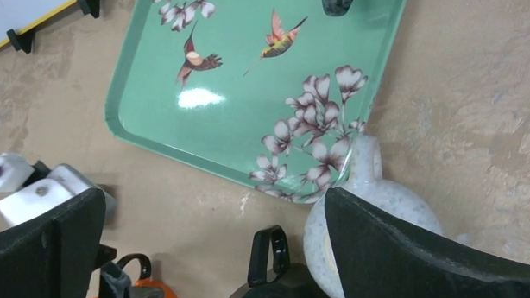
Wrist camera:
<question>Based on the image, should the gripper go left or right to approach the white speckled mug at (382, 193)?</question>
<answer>right</answer>
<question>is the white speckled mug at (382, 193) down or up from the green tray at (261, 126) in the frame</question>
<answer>down</answer>
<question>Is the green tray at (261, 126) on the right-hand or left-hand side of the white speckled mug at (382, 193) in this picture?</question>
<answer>left</answer>
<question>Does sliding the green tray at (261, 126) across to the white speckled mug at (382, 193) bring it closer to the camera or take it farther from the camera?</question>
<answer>closer</answer>
